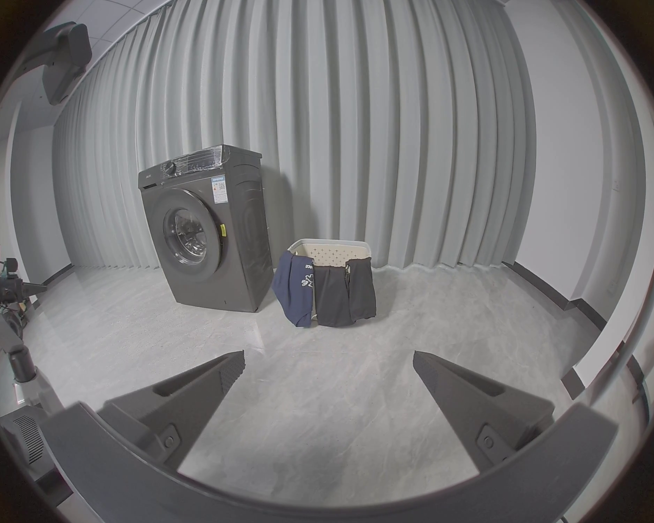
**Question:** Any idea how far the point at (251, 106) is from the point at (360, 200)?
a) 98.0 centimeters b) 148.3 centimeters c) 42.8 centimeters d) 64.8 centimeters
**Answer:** a

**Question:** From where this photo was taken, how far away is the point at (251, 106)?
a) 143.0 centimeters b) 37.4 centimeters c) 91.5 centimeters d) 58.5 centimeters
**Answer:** c

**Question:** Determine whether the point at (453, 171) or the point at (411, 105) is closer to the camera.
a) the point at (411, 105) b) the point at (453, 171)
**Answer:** a

